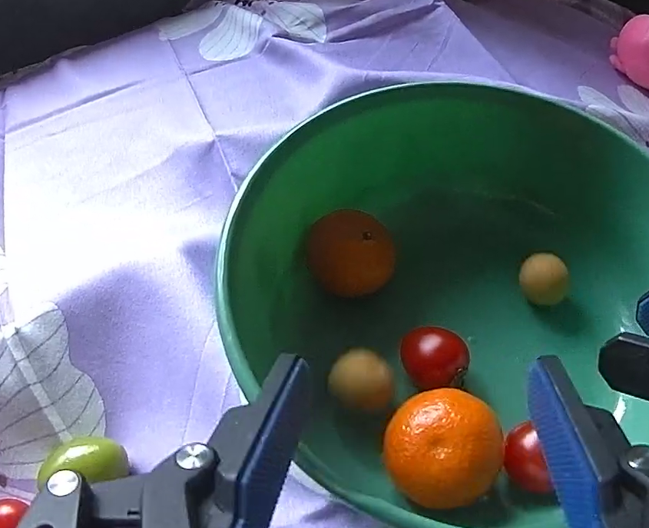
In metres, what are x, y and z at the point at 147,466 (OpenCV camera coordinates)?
(-0.075, 0.080, 0.170)

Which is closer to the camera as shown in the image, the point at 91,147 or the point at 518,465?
the point at 518,465

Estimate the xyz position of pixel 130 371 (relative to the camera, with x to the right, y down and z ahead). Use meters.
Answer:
(-0.086, 0.046, 0.189)

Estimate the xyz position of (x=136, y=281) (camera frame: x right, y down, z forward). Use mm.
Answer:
(-86, 8, 202)

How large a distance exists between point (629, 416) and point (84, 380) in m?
0.241

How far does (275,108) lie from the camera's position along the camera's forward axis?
309 millimetres

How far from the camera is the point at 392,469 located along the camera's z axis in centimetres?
15.5

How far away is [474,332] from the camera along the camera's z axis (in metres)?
0.214

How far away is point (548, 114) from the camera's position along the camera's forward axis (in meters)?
0.205

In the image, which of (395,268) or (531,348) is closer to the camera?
(531,348)

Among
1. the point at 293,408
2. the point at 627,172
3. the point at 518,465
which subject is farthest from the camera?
the point at 627,172

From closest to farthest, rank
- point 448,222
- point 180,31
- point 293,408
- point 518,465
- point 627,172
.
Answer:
point 293,408 → point 518,465 → point 627,172 → point 448,222 → point 180,31

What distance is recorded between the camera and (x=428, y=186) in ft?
0.793

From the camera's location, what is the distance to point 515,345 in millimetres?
209

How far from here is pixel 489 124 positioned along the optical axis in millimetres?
219

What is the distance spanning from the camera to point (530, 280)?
212 millimetres

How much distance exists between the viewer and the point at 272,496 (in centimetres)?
8.5

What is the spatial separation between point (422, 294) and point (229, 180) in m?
0.126

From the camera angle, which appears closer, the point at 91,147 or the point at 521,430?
the point at 521,430

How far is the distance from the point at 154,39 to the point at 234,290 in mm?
348

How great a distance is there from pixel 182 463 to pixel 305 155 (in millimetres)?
146

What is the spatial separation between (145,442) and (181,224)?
12.1cm

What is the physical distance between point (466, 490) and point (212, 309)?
12.2 centimetres
